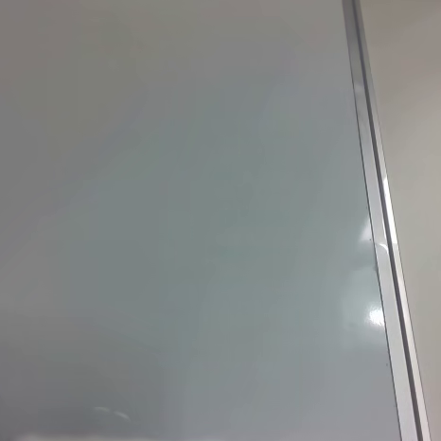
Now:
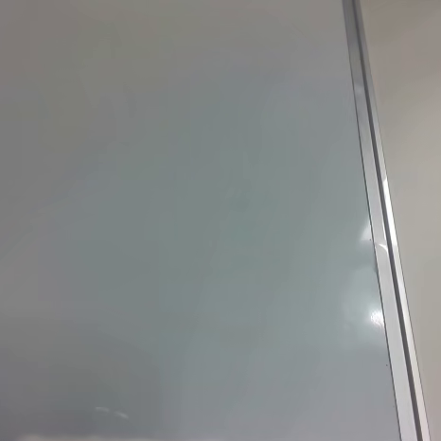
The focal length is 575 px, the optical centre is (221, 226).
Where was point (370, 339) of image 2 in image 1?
[371, 338]
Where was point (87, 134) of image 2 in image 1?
[86, 134]
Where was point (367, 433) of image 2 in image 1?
[367, 433]
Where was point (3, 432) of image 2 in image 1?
[2, 432]
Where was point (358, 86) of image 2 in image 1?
[357, 85]
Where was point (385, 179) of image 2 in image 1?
[385, 177]
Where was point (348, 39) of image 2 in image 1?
[348, 38]
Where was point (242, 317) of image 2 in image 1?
[242, 316]
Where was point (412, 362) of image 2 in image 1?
[412, 362]
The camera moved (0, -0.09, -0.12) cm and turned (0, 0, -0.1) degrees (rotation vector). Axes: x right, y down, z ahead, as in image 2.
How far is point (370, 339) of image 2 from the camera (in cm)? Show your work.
Match in image 1: (371, 338)
Lens distortion: small
Corrected for the turn = (371, 338) rotated by (0, 0, 0.1) degrees = (371, 338)
Disparity in x = 371 - 370 = 1 px, too small to triangulate
Depth ~ 40.8 cm
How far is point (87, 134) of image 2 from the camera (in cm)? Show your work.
Match in image 1: (86, 134)
Lens distortion: small
Corrected for the turn = (86, 134) rotated by (0, 0, 0.1) degrees = (86, 134)
Disparity in x = 86 - 87 = -1 px, too small to triangulate
Depth ~ 47.9 cm
